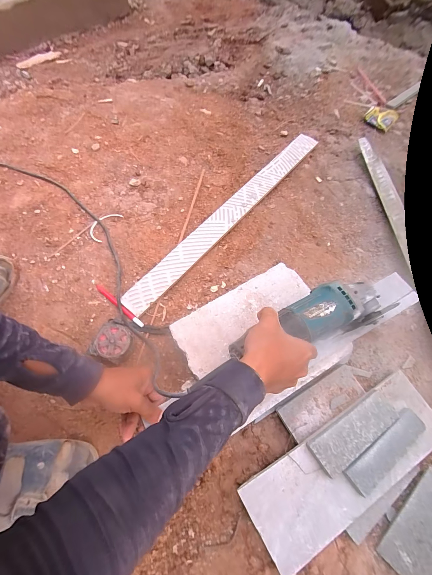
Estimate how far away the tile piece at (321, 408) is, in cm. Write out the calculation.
Edge pixels: (286, 428), (356, 378)
True size: about 14.6 cm
Apparent size = sqrt((356 - 286)^2 + (428 - 378)^2) = 86 px
Focal length: about 270 px
Distance from the camera = focal length * true size / apparent size = 270 * 14.6 / 86 = 45.8 cm
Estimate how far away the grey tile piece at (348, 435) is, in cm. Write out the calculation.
Edge pixels: (318, 462), (391, 403)
True size: about 14.9 cm
Apparent size = sqrt((391 - 318)^2 + (462 - 403)^2) = 94 px
Distance from the camera = focal length * true size / apparent size = 270 * 14.9 / 94 = 42.8 cm
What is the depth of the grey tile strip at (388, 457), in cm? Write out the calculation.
Edge pixels: (418, 417), (353, 486)
True size: about 14.6 cm
Apparent size = sqrt((418 - 353)^2 + (486 - 417)^2) = 95 px
Distance from the camera = focal length * true size / apparent size = 270 * 14.6 / 95 = 41.5 cm
